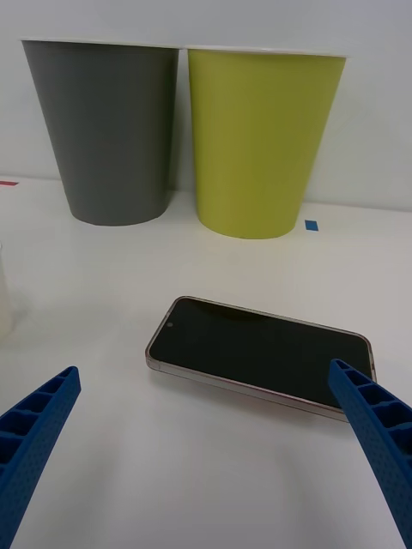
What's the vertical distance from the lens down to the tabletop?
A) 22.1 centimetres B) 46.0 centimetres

A) 22.1 centimetres

